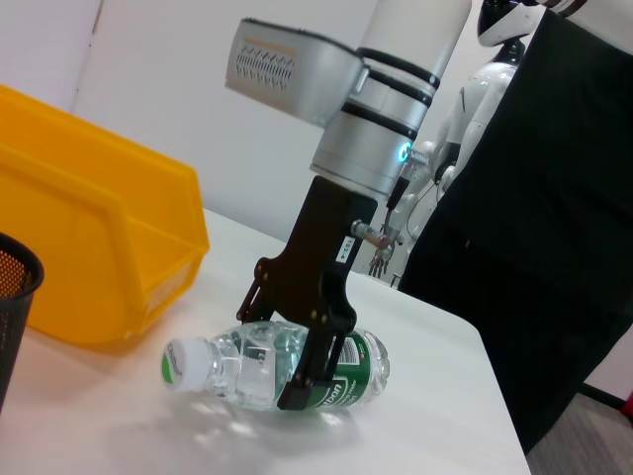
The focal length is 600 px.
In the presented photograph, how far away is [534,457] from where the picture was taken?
2.227 meters

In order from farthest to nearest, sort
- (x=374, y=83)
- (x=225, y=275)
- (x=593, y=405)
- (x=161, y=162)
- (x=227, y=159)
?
(x=593, y=405) → (x=227, y=159) → (x=225, y=275) → (x=161, y=162) → (x=374, y=83)

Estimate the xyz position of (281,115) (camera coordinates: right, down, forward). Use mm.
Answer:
(-37, -165, 793)

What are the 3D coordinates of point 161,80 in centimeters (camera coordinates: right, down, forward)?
(-19.2, -20.7, 78.7)

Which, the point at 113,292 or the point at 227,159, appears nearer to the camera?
the point at 113,292

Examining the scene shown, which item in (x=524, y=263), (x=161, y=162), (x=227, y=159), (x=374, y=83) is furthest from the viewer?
(x=524, y=263)

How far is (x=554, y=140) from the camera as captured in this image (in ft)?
3.110

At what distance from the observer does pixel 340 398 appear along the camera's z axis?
44.1cm

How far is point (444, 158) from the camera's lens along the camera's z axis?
2.179 meters

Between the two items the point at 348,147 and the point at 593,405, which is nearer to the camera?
the point at 348,147

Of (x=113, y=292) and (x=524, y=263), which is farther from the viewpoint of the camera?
(x=524, y=263)

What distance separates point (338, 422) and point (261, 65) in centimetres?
26.8

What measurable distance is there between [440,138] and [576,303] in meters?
1.309

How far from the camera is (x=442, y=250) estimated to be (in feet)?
3.613

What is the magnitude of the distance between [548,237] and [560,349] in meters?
0.235

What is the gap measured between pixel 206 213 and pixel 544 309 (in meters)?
0.635

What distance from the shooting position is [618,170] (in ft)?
3.069

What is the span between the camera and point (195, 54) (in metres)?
0.775

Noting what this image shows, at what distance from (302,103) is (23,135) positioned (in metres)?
0.289

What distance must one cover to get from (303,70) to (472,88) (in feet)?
5.970

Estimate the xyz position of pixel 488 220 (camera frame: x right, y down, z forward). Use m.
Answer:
(0.301, -0.034, 1.020)

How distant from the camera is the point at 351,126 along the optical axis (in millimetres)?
361

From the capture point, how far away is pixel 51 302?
404 mm
